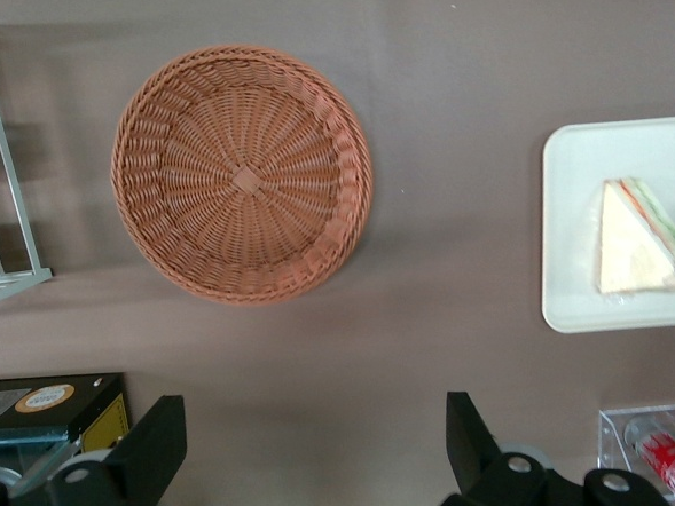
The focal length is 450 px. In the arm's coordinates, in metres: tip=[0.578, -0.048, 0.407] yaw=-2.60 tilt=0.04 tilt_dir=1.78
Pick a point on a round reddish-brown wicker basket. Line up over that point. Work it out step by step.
Round reddish-brown wicker basket: pixel (242, 173)
Going straight down, the gripper lands at: (338, 216)
Offset right in the image ~ -0.118 m
Offset up in the image ~ 0.051 m
Image right, in the arm's axes = (cos(yaw), sin(yaw)) = (cos(-2.60), sin(-2.60)) = (-0.857, -0.516)
Image up, in the arm's axes = (-sin(yaw), cos(yaw)) = (0.516, -0.857)
Move = offset right * image right + offset up * image up = -0.118 * (-0.857, -0.516) + 0.051 * (0.516, -0.857) = (0.127, 0.017) m
Goal = tip + move = (0.578, -0.048) + (0.127, 0.017) = (0.705, -0.031) m
Distance to move = sqrt(0.127**2 + 0.017**2) = 0.128 m
Lined up before moving (within 0.02 m)? 0.128 >= 0.02, so no
